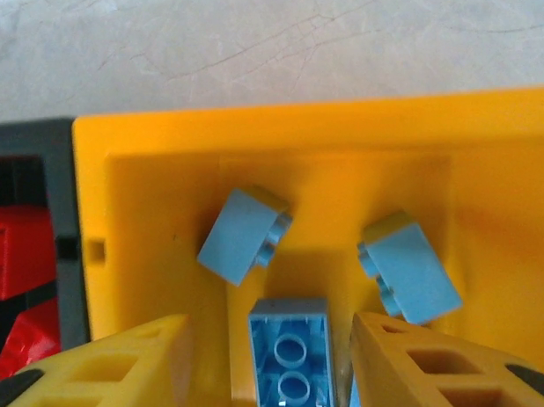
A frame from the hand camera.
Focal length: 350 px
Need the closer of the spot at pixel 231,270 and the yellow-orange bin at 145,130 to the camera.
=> The yellow-orange bin at 145,130
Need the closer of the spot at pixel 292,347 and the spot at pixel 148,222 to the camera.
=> The spot at pixel 148,222
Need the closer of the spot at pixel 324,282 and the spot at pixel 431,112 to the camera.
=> The spot at pixel 431,112
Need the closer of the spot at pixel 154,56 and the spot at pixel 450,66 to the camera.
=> The spot at pixel 450,66
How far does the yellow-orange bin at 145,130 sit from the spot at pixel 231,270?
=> Approximately 0.065 m
